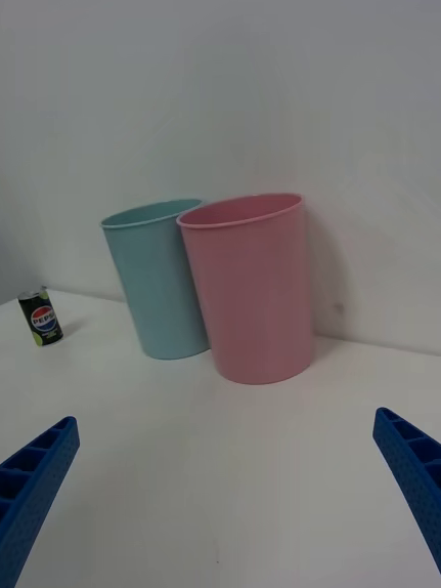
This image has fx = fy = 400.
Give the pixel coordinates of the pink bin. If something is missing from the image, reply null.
(252, 287)

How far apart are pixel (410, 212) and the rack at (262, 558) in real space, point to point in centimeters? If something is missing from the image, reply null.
null

